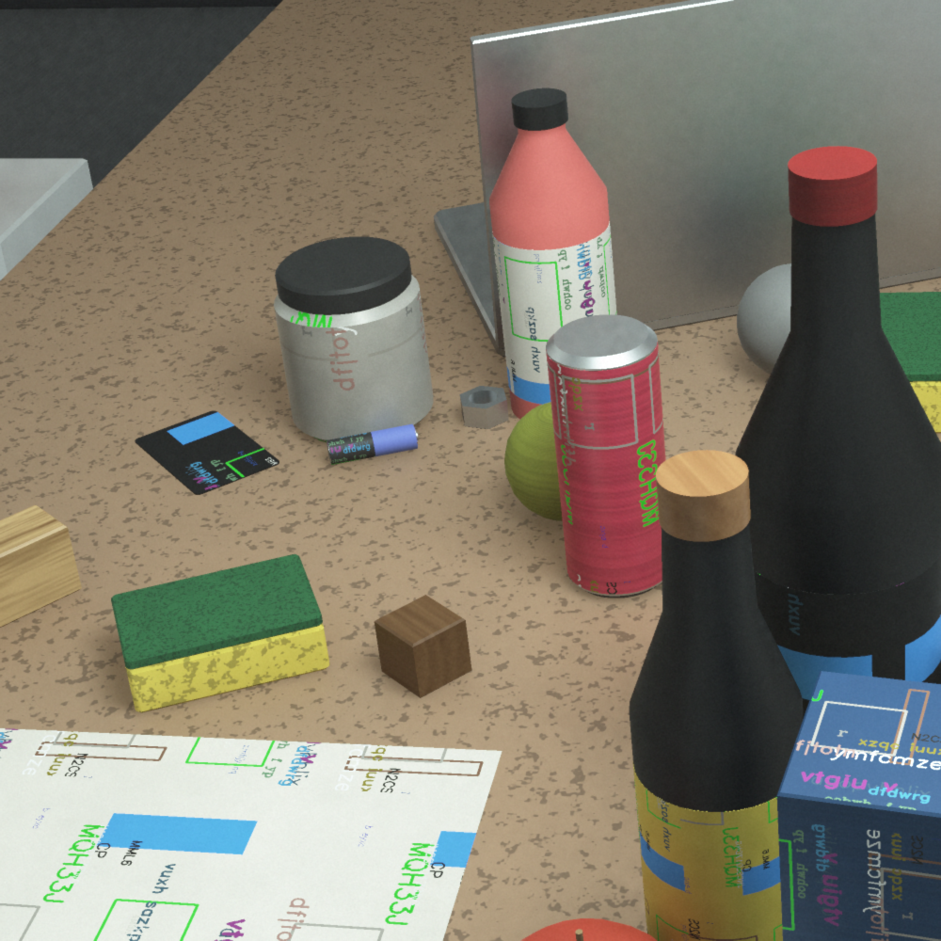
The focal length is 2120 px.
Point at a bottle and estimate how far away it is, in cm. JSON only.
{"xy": [547, 242], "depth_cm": 114.8}
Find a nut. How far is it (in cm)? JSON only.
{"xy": [484, 406], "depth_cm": 120.8}
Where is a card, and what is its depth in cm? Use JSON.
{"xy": [206, 452], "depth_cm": 122.3}
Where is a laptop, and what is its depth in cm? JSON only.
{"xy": [717, 138], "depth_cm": 122.9}
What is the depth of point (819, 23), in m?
1.200
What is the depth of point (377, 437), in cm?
119.1
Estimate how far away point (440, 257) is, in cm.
143.1
